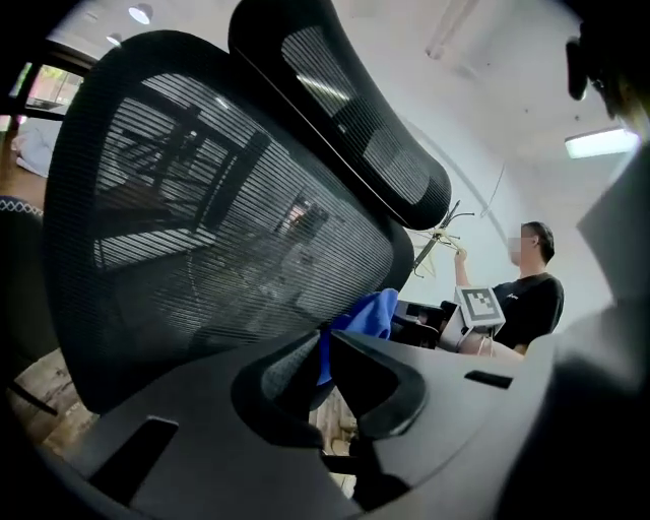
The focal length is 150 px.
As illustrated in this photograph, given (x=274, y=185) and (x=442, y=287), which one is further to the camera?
(x=442, y=287)

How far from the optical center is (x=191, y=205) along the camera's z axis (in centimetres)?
9.6

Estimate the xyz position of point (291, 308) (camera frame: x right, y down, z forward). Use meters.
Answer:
(-0.040, 0.067, 0.188)

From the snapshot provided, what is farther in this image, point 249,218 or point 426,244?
point 426,244

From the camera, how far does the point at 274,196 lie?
13.6 cm

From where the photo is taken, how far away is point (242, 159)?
0.356ft

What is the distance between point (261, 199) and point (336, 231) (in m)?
0.099

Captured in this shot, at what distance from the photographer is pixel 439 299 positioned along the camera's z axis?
1.345 metres

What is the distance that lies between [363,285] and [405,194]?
0.165 metres

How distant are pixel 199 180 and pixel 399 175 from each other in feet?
0.774

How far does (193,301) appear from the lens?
115 mm

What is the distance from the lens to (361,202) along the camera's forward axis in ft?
0.654

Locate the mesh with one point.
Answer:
(202, 235)

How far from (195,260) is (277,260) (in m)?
0.079

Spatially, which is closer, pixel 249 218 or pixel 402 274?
pixel 249 218

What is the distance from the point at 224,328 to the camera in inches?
5.59

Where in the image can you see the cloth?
(371, 311)

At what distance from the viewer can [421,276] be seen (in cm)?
121.1

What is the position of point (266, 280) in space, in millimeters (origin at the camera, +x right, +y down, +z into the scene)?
(-61, 26, 157)
